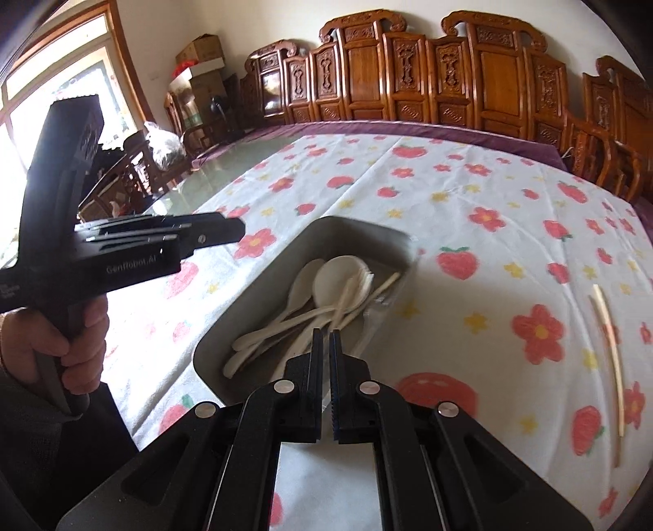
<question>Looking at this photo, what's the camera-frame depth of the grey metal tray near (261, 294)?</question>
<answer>237mm from the camera.</answer>
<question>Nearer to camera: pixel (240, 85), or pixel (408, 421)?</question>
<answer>The closer one is pixel (408, 421).</answer>
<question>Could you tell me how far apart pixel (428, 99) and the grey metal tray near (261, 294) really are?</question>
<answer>approx 1226mm</answer>
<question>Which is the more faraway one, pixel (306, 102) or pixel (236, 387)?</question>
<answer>Pixel (306, 102) lies farther out.</answer>
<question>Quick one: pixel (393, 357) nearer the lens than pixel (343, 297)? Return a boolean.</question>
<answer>true</answer>
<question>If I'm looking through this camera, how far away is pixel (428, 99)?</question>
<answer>That's 909mm.</answer>
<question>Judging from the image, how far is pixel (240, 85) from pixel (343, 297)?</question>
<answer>Roughly 2047mm in a straight line.</answer>
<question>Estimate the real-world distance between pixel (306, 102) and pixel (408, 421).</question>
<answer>Roughly 1668mm.</answer>
